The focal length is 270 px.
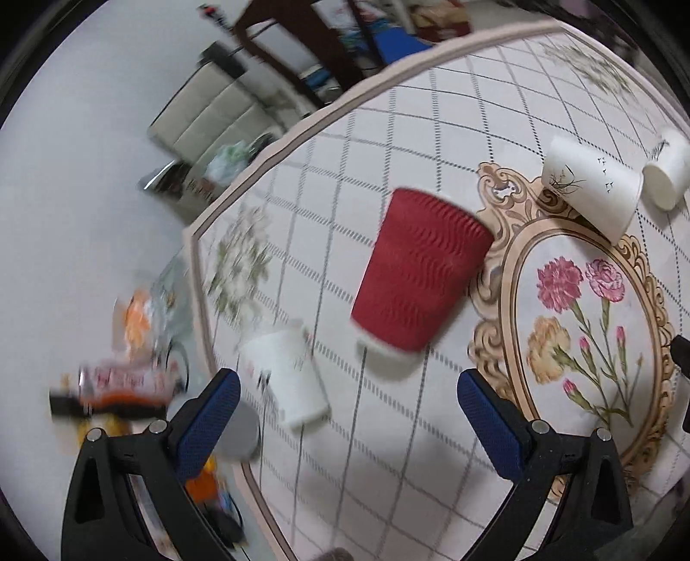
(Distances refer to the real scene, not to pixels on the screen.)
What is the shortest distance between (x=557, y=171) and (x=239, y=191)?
16.64 inches

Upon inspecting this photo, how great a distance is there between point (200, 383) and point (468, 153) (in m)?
0.474

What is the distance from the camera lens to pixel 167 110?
0.678m

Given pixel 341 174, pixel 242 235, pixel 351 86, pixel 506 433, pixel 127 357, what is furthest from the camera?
pixel 351 86

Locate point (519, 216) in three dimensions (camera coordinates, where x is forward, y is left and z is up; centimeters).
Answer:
(19.5, -15.6, 6.9)

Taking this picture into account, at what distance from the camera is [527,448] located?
6.0cm

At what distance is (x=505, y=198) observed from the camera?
8.01 inches

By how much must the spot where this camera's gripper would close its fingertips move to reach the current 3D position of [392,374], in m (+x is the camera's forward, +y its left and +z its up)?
(0.097, -0.041, -0.038)

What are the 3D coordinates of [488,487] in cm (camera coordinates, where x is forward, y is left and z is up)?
(16.3, -12.6, -17.3)

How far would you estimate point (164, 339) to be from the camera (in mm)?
409

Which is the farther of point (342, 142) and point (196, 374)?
point (196, 374)

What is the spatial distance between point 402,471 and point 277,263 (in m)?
0.266

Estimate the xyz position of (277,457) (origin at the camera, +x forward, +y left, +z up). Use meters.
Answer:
(0.266, 0.084, -0.197)

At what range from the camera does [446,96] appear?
0.807 ft

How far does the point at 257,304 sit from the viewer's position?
12.44 inches

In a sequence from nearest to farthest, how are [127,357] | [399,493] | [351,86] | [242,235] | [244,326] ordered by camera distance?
[399,493] → [244,326] → [242,235] → [127,357] → [351,86]

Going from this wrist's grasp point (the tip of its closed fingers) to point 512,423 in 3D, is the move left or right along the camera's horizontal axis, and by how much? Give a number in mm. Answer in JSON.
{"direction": "right", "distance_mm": 59}

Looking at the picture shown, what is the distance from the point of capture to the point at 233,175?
843 mm

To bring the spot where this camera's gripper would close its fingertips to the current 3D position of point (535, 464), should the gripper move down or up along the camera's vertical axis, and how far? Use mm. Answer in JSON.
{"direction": "down", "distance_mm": 16}

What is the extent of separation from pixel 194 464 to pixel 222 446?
20.1 cm

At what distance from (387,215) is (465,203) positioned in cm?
9.8

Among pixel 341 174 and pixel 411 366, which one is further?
pixel 341 174

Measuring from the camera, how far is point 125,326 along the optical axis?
1.344ft

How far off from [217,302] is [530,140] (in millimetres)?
450

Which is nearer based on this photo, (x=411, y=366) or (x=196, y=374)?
(x=411, y=366)

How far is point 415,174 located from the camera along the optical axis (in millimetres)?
249

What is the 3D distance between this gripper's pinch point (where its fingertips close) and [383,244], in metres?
0.086
